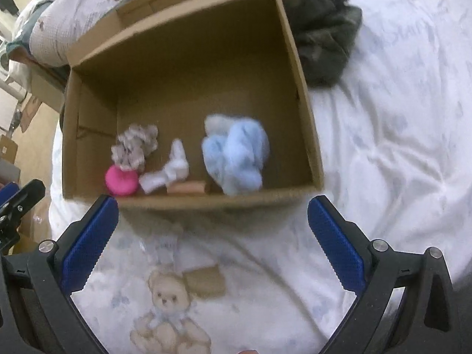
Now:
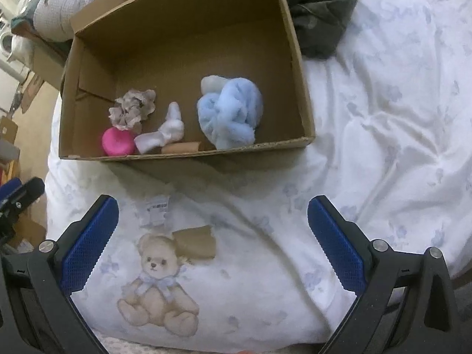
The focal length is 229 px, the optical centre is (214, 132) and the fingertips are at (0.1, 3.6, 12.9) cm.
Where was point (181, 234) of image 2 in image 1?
[191, 273]
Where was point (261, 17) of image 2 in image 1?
[264, 50]
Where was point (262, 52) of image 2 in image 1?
[266, 86]
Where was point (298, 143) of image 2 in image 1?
[308, 191]
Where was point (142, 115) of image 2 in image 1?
[145, 153]
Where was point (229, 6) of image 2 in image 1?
[231, 38]
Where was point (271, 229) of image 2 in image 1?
[279, 269]
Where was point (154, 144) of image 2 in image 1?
[158, 183]
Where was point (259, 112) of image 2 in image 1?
[265, 153]
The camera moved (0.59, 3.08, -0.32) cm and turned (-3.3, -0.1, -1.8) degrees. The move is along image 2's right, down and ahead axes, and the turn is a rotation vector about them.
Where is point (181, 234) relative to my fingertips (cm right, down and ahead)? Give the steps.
Same point in image 1: (191, 273)
Lens distortion: too large to triangulate
Depth ≈ 23.9 cm
Right of the camera ≈ -3.8 cm
Down from the camera ≈ 11.5 cm
From the fingertips = (right, down, depth) − fingertips = (-3.8, 11.5, 23.9) − (0.1, 3.6, 12.9) = (-3.9, 7.9, 11.0) cm
Between the fingers? no
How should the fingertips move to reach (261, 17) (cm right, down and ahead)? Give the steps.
Same point in image 1: (264, 50)
Lens distortion: too large to triangulate
Depth ≈ 27.6 cm
Right of the camera ≈ 6.2 cm
Down from the camera ≈ -15.5 cm
From the fingertips = (right, down, depth) − fingertips = (6.2, -15.5, 27.6) − (0.1, 3.6, 12.9) = (6.1, -19.1, 14.7) cm
Between the fingers? no
